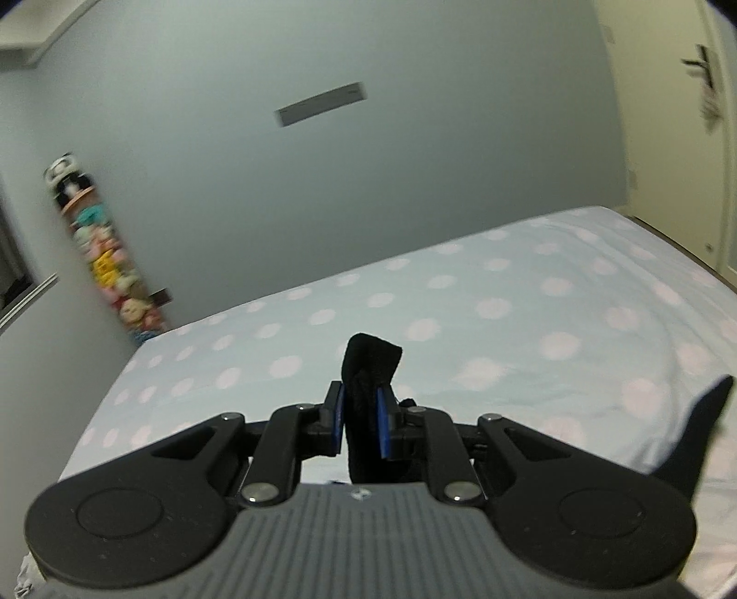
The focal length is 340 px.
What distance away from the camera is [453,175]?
170.7cm

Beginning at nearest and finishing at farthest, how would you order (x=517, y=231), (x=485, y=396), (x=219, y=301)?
(x=485, y=396) → (x=517, y=231) → (x=219, y=301)

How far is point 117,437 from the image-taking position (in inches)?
26.64

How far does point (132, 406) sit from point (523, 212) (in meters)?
2.080

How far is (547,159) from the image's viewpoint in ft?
5.467

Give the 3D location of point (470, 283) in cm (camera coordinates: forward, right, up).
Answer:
(77.6, 24.9, 5.5)

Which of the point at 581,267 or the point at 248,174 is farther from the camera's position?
the point at 248,174

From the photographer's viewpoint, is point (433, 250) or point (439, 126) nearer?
point (433, 250)

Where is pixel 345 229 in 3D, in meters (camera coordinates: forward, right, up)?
(1.839, -0.097, 0.421)

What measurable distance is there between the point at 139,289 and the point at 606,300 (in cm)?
233.3

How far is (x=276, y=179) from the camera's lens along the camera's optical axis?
1690 millimetres

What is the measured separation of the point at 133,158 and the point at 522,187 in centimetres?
226.6

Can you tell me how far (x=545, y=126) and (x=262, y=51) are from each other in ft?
5.213

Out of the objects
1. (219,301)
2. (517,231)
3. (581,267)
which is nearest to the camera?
(581,267)

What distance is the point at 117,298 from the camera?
176.5 centimetres

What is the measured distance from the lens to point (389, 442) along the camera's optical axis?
92mm

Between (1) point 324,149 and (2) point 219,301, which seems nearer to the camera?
(1) point 324,149

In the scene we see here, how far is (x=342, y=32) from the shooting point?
1.325 meters

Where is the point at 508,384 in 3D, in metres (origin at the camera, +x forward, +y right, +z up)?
(0.502, 0.230, -0.122)

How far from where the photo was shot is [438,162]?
1.672 meters

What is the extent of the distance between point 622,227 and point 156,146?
84.90 inches

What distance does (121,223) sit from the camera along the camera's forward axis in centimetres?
172.8

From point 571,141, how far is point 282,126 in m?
1.650
